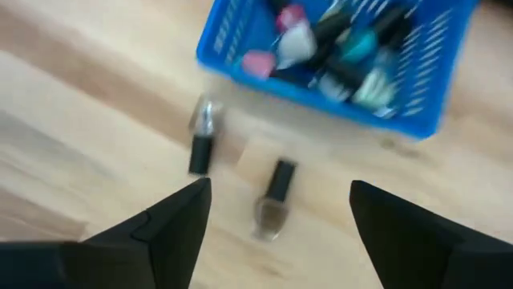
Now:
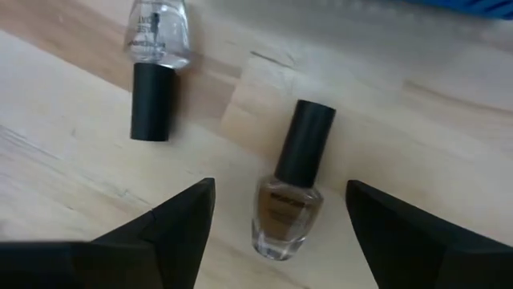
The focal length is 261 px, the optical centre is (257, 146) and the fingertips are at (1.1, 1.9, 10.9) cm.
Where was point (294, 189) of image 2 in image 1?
[275, 202]
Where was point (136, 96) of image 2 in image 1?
[194, 151]
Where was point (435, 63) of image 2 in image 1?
[345, 144]
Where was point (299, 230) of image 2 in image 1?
[278, 225]
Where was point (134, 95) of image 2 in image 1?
[192, 150]
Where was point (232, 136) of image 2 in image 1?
[242, 174]
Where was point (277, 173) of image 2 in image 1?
[267, 194]
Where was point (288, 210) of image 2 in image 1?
[272, 213]
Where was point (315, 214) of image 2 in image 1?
[286, 217]
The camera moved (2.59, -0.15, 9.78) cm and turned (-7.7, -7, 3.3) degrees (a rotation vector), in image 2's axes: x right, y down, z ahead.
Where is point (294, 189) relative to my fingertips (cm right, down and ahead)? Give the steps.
In image 1: (275, 202)
Lens distortion: small
With the camera's turn undone = (275, 202) rotated by (7.7, 7, -3.3) degrees = (309, 165)
Shift in y = 165 − 189 = -24 px
Pixels from centre = 165 − 146 = 19 px
Depth = (focal length × move down − pixels from centre × move ahead) / shift = (261 × (-0.15) − 19 × 9.78) / (-24) = (-39.15 − 185.82) / (-24) = -224.97 / (-24) = 9.4 cm
Right of the camera = (x − centre x) × depth / focal length = (294 − 257) × 9.4 / 261 = 1.3 cm
Down from the camera = (y − centre y) × depth / focal length = (189 − 146) × 9.4 / 261 = 1.5 cm
From the fingertips = (right, down, depth) − fingertips = (1.3, 1.5, 9.4) − (1.1, 1.9, 10.9) = (0.2, -0.4, -1.5) cm
Between the fingers? yes
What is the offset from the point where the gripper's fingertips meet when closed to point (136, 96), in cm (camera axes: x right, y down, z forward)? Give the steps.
In image 1: (194, 151)
Lens distortion: small
With the camera's turn undone = (194, 151) rotated by (7.7, 7, -3.3) degrees = (226, 119)
Shift in x = 226 − 136 = 90 px
Pixels from centre = 226 − 257 = -31 px
Depth = (focal length × move right − pixels from centre × move ahead) / shift = (261 × 2.59 − (-31) × 9.78) / 90 = (675.99 − (-303.18)) / 90 = 979.17 / 90 = 10.9 cm
Right of the camera = (x − centre x) × depth / focal length = (136 − 257) × 10.9 / 261 = -5.1 cm
Down from the camera = (y − centre y) × depth / focal length = (96 − 146) × 10.9 / 261 = -2.1 cm
From the fingertips = (right, down, depth) − fingertips = (-5.1, -2.1, 10.9) − (1.1, 1.9, 10.9) = (-6.2, -4.0, 0.0) cm
Between the fingers? no
